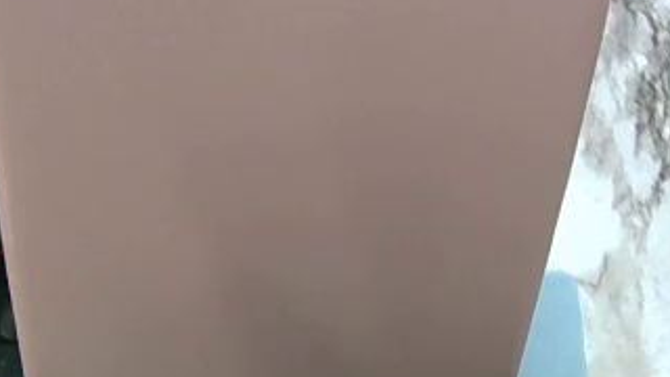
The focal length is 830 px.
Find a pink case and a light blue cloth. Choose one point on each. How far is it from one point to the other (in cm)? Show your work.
Pink case: pixel (289, 40), depth ≈ 8.6 cm
Light blue cloth: pixel (553, 375), depth ≈ 33.8 cm
Difference across the image ≈ 11.6 cm
Depth difference = 33.8 − 8.6 = 25.2 cm
Straight-line distance = √(difference across the image² + depth difference²) = √(11.6² + 25.2²) = 27.7 cm
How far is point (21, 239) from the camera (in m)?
0.10
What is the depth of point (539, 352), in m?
0.34
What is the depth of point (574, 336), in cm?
34.3
